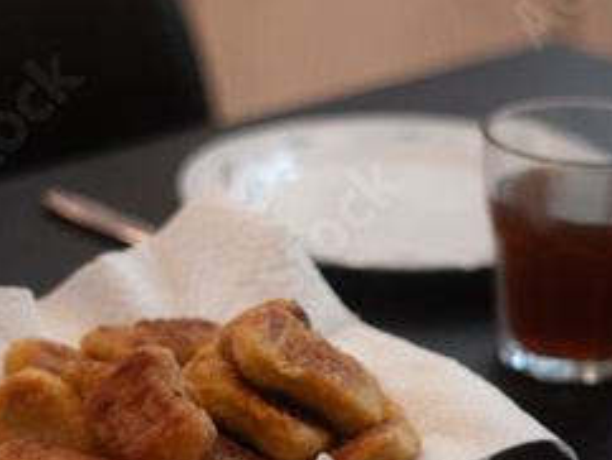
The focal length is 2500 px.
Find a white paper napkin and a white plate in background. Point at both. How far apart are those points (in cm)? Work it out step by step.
White paper napkin: at (132, 286), depth ≈ 93.7 cm
White plate in background: at (360, 188), depth ≈ 113.3 cm
Gap in the image plane ≈ 10.2 cm
Depth gap = 113.3 - 93.7 = 19.6 cm
Total distance = sqrt(gap in the image plane^2 + depth gap^2) = sqrt(10.2^2 + 19.6^2) = 22.1 cm
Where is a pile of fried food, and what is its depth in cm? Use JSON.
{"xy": [185, 415], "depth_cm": 80.2}
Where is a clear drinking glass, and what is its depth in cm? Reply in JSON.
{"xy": [580, 233], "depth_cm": 95.1}
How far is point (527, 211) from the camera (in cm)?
95.9
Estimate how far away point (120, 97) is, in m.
1.352
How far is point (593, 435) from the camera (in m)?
0.912
